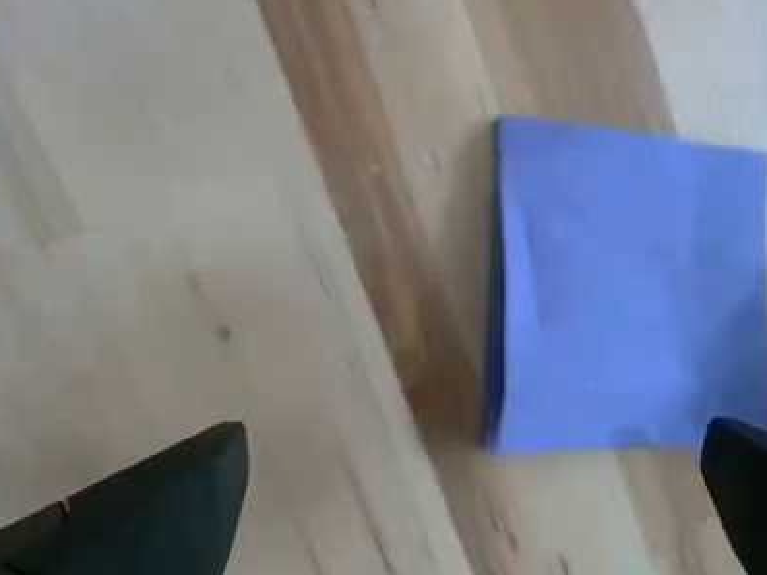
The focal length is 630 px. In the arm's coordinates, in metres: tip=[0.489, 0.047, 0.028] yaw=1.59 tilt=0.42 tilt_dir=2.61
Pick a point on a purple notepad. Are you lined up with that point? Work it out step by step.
Purple notepad: at (630, 310)
Going straight down, the gripper lands at: (439, 424)
Gap right in the picture ≈ 0.047 m
Gap up in the picture ≈ 0.026 m
Picture right, in the arm's axes = (cos(yaw), sin(yaw)) = (cos(1.59), sin(1.59)) = (-0.019, 1.000)
Picture up, in the arm's axes = (-sin(yaw), cos(yaw)) = (-1.000, -0.019)
Move = gap right × picture right + gap up × picture up = 0.047 × (-0.019, 1.000) + 0.026 × (-1.000, -0.019) = (-0.027, 0.047) m
New position = tip + move = (0.489, 0.047) + (-0.027, 0.047) = (0.462, 0.094) m
Length of the move = √((-0.027)² + 0.047²) = 0.054 m
Lined up (within 0.02 m)? 0.054 ≥ 0.02, so no
